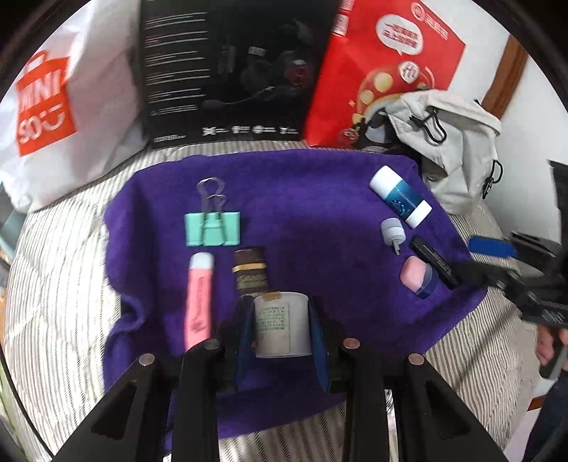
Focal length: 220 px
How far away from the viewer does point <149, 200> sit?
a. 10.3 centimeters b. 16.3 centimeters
b.
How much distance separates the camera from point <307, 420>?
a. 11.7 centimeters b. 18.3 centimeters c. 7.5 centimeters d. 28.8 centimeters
a.
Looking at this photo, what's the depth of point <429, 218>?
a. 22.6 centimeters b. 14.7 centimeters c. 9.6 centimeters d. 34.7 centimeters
a.
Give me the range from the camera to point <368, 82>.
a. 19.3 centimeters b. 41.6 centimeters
a.
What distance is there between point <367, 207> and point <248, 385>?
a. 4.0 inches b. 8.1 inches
b.
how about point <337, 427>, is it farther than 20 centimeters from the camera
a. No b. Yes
a.
